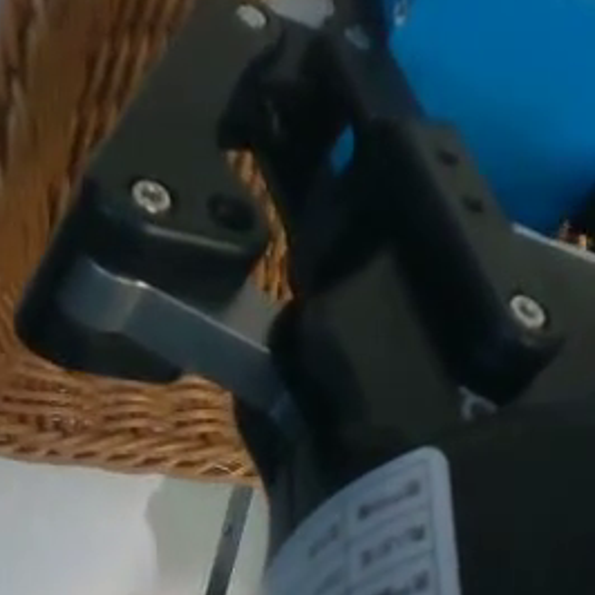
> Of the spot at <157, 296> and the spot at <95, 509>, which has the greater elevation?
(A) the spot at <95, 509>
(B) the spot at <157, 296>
B
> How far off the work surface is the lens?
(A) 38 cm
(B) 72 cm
A
